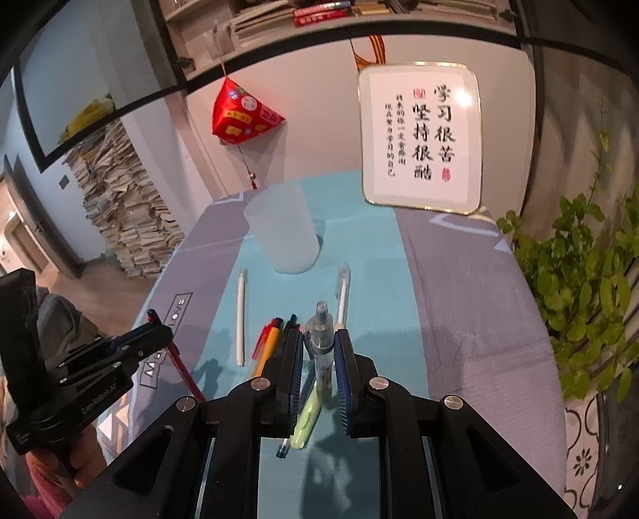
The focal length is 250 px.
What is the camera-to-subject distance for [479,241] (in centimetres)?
27.6

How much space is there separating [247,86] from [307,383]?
2.321ft

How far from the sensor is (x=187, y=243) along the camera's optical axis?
0.455m

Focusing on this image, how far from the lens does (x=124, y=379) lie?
104 millimetres

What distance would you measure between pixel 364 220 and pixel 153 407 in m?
0.392

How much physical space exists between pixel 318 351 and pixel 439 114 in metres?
0.358

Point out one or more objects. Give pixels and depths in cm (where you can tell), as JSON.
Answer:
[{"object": "green highlighter", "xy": [306, 419], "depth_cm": 18.2}, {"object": "clear gel pen", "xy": [323, 351]}, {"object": "potted plant", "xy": [586, 295]}]

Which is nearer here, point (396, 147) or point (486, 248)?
point (486, 248)

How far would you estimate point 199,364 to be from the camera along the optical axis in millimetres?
253

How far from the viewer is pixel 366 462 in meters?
0.152

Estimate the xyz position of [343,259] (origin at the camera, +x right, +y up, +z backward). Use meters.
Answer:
(0.033, 0.017, -0.317)

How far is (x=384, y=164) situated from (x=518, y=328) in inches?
11.58

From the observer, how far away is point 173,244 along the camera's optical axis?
1086 millimetres

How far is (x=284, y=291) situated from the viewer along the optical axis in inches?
11.94

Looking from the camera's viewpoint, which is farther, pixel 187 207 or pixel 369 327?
pixel 187 207

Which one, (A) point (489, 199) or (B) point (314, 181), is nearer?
(B) point (314, 181)

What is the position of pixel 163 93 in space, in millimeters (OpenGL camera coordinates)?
(-429, 500, -446)

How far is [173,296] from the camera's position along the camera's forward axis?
352 mm
